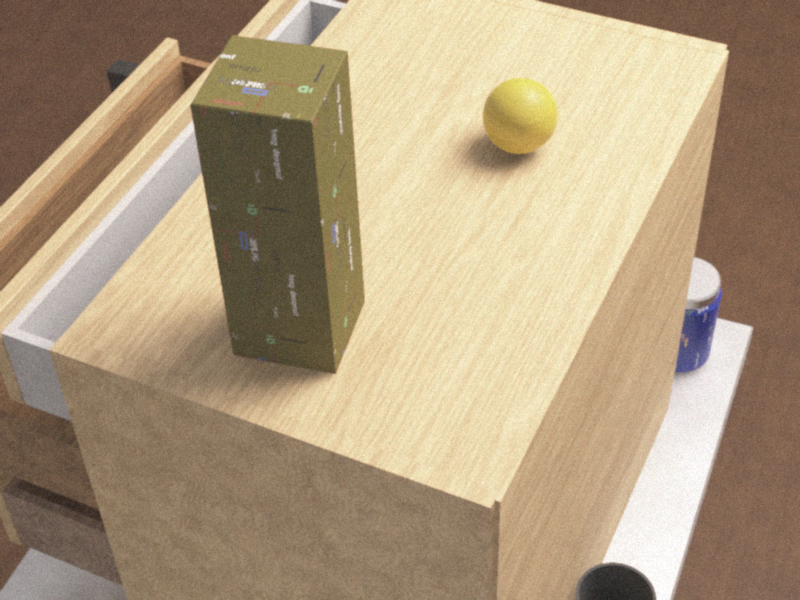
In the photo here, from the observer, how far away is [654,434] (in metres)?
1.42

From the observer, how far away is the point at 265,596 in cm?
103.4

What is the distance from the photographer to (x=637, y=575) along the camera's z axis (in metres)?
1.22

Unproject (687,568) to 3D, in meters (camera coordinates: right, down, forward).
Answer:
(0.455, 0.425, 2.192)

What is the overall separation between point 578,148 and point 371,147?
15.9 cm

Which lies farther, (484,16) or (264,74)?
(484,16)

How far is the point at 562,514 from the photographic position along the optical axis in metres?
1.05

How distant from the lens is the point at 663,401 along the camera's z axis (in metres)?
1.41

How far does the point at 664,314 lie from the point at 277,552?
446mm

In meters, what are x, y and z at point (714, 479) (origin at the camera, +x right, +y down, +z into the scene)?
(0.525, 0.300, 2.312)

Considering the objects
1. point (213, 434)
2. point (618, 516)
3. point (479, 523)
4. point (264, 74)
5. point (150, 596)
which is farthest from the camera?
point (618, 516)

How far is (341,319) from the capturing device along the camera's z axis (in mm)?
895

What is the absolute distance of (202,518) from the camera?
995 mm

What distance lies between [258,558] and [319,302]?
0.24 meters

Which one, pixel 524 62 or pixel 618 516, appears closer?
pixel 524 62

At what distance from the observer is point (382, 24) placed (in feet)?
3.88

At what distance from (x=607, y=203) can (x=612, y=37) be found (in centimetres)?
20.9
